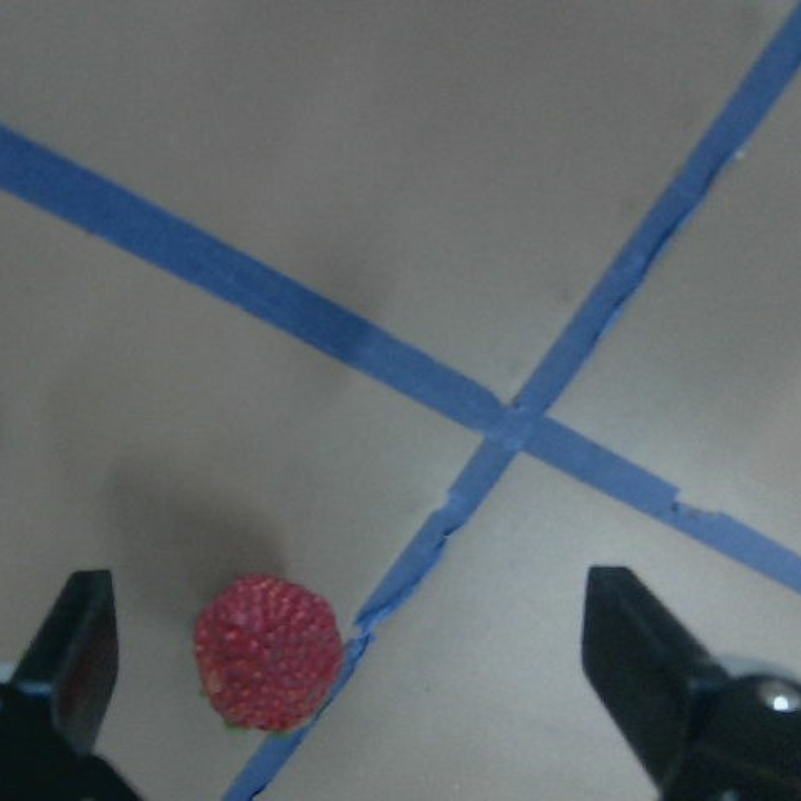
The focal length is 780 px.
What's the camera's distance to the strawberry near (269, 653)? Along the camera's viewing axis, the strawberry near (269, 653) is 6 inches out.
